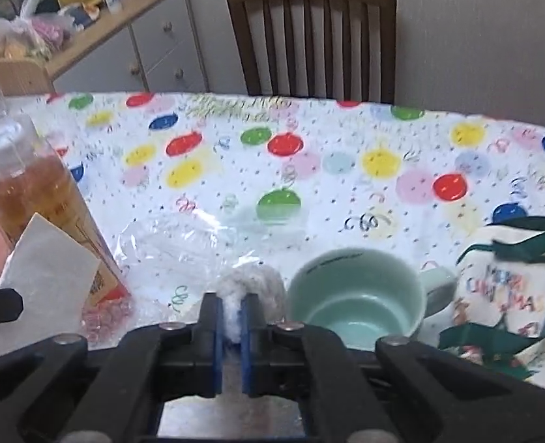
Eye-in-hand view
Based on this photo, what's the distance between point column 208, row 229 and point column 19, row 131 in centimeters? Format: JSON

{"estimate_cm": 21.7}

Tell me the distance between the camera and point column 45, row 363. Report lengths in centimeters. Format: JSON

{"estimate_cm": 7.8}

For this image, determine the depth of point column 373, row 283. Report lengths in centimeters. Format: JSON

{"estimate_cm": 32.8}

Point column 515, row 318 or point column 290, row 6: which one is nearer the camera? Format: JSON

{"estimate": "point column 515, row 318"}

Estimate how far from the lens point column 19, row 131 is. Report lengths in centimeters. Format: JSON

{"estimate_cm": 27.8}

